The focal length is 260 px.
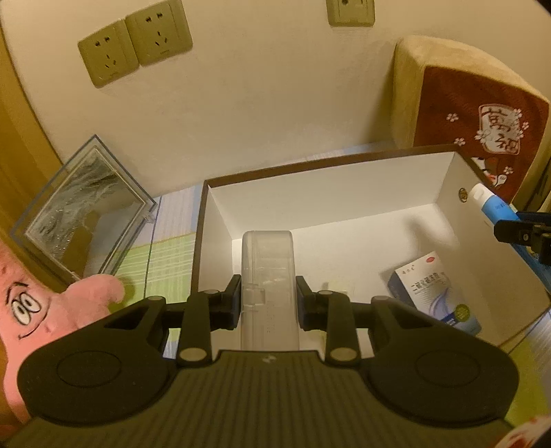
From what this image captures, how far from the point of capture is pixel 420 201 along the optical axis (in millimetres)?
346

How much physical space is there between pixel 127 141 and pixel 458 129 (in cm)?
51.1

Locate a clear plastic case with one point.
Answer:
(267, 272)

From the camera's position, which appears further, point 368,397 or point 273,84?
point 273,84

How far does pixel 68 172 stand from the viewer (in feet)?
0.984

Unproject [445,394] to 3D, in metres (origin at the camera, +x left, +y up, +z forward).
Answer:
(-0.040, -0.040, 0.037)

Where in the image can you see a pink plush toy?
[38, 310]

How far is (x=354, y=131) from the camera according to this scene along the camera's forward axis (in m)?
0.462

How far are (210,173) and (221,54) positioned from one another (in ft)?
0.717

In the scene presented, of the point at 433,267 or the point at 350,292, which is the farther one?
the point at 350,292

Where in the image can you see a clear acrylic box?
(83, 210)

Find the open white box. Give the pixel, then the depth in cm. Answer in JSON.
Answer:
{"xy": [310, 193], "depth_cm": 31.5}

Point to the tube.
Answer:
(491, 203)

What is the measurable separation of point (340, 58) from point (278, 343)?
41.7 centimetres

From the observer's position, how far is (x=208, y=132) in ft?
1.342

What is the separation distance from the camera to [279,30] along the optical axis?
31.0 cm

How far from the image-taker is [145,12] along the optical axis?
243 millimetres

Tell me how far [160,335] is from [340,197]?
289 millimetres

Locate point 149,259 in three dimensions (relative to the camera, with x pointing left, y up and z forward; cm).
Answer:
(18.9, -6.5, 37.5)

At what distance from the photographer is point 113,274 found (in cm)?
35.2

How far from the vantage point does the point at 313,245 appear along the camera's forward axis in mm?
345

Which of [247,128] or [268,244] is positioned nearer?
[268,244]
